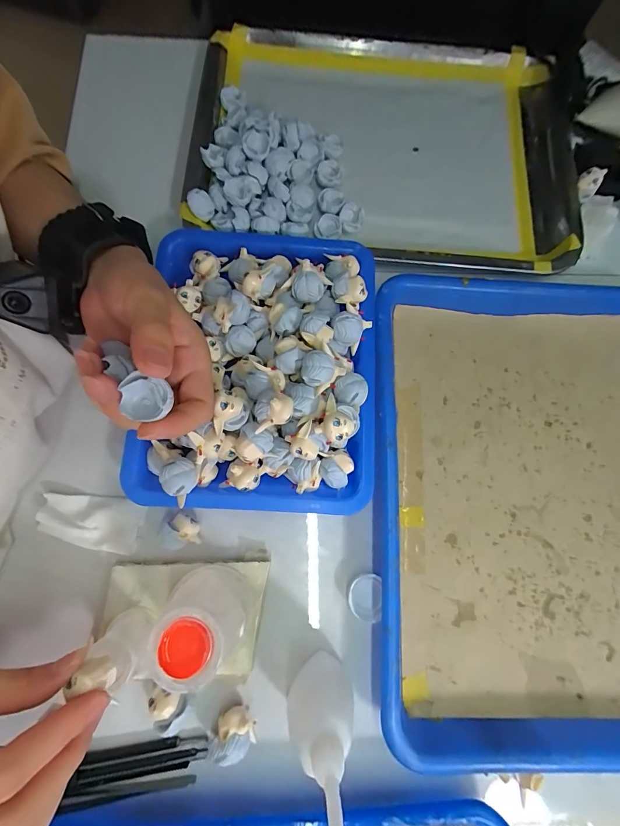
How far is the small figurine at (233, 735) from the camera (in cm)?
22.3
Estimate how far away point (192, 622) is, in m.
0.191
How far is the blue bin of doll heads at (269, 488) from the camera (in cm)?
26.3
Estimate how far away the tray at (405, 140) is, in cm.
34.3
